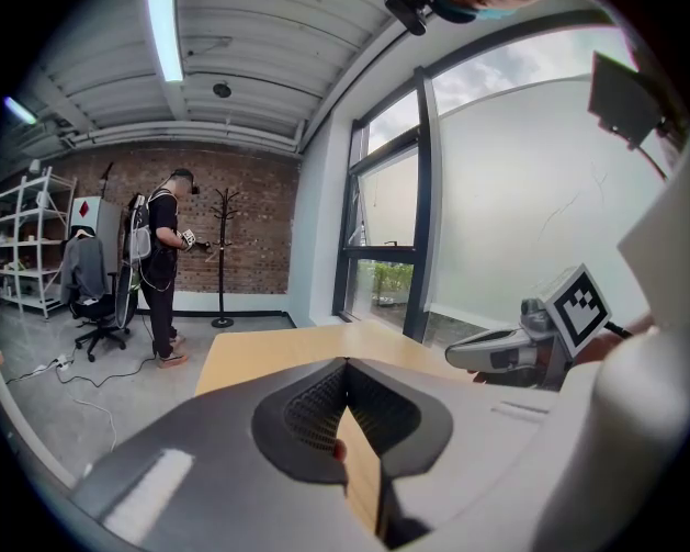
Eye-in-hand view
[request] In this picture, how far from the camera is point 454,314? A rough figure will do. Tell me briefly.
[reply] Point 454,314 sits about 0.8 m away.
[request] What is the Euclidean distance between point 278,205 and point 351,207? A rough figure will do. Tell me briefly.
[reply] Approximately 1.4 m.
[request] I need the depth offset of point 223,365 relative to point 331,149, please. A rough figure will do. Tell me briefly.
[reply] That's about -1.1 m.
